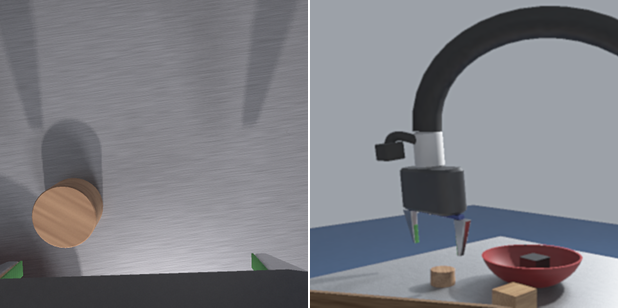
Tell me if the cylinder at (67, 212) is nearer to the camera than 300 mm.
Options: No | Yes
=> Yes
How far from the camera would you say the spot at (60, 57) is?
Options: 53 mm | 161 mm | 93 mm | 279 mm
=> 161 mm
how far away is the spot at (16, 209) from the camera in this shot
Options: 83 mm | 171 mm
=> 171 mm
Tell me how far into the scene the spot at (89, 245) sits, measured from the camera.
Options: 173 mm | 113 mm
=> 173 mm
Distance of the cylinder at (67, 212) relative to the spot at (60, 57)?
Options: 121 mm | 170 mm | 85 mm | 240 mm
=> 85 mm
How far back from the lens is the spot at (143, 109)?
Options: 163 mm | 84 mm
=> 163 mm
